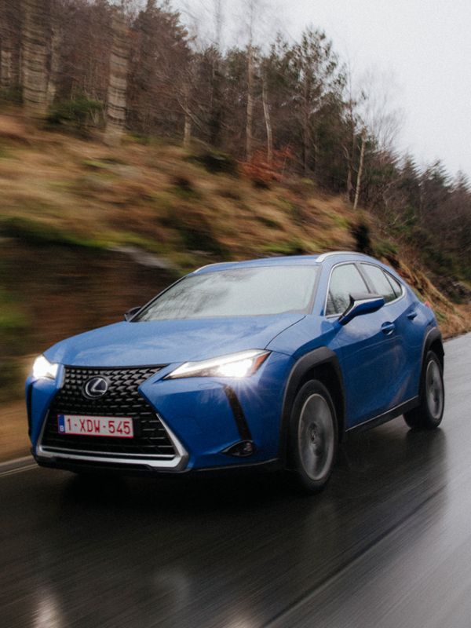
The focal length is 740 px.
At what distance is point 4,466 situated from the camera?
5.70 meters

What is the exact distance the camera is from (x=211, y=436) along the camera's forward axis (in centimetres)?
407

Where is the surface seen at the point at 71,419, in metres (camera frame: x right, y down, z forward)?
(-0.95, 0.61, 4.32)

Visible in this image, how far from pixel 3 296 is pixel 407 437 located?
15.3ft

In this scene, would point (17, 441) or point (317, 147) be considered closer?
point (17, 441)

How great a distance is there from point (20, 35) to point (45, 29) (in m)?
0.74

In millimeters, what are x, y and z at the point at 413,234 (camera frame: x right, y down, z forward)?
(11047, -4951, 46281)

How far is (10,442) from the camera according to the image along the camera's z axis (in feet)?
21.4

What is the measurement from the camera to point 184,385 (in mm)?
4051

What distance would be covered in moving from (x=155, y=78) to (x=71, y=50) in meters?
2.93

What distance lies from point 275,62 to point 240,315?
29.8 m

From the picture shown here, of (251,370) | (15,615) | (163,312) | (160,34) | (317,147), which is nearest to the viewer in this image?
(15,615)

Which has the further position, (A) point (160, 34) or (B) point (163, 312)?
(A) point (160, 34)

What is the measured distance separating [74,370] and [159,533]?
1087mm

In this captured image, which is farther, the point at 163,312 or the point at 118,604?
the point at 163,312

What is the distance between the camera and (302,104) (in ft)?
118

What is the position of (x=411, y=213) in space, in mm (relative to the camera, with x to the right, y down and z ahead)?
(10721, -6136, 45312)

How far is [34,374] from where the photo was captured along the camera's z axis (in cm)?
474

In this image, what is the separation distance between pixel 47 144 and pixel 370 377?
1041 cm

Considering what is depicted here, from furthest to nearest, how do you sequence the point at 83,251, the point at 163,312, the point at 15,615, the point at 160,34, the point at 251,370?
1. the point at 160,34
2. the point at 83,251
3. the point at 163,312
4. the point at 251,370
5. the point at 15,615

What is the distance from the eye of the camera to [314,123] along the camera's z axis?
119 feet

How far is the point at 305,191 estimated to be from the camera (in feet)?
72.7

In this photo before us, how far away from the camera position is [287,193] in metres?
20.9
